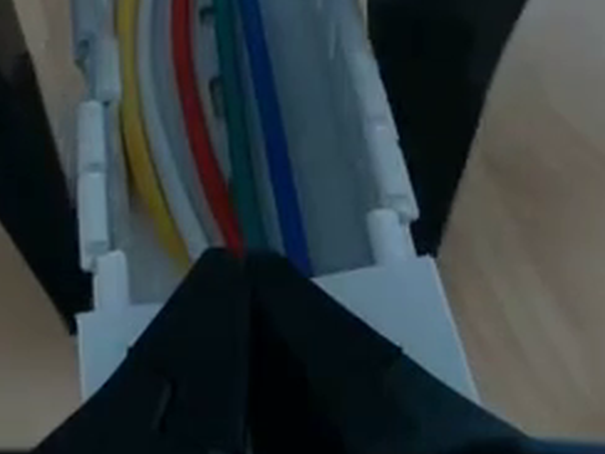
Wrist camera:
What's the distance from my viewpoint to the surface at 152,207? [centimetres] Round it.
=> Approximately 14 centimetres.
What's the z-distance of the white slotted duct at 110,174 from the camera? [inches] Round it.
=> Approximately 5 inches.
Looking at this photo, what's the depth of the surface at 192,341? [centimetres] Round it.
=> Approximately 8 centimetres.
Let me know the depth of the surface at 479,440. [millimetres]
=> Approximately 63 millimetres.
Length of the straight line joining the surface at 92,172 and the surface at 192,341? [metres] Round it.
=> Approximately 0.05 metres.
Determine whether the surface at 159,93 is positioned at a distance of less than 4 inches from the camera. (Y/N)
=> N.
